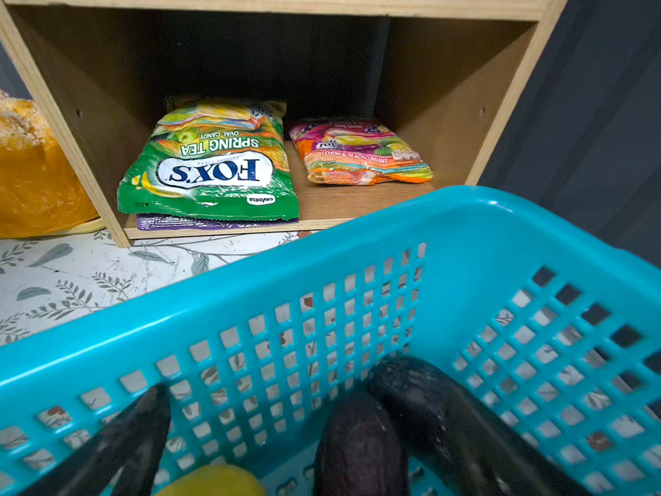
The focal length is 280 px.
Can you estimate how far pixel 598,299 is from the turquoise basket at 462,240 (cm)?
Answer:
5.2
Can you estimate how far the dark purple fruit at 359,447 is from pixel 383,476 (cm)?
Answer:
1.2
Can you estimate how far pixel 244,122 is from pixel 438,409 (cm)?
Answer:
25.6
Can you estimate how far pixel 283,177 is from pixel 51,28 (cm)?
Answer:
16.5
